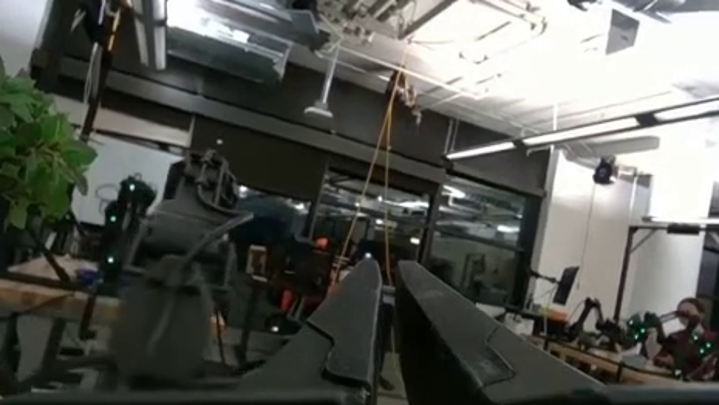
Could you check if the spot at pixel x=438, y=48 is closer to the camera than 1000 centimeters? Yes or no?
Yes.
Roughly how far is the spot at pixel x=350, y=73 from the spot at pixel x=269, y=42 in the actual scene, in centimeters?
100.8 centimeters.
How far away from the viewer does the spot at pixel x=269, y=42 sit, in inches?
180.2 inches.
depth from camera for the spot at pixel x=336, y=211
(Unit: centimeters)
524.7 centimeters.
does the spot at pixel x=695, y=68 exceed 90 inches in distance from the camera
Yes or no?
Yes.
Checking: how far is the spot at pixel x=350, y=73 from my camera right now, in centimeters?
527.7 centimeters.
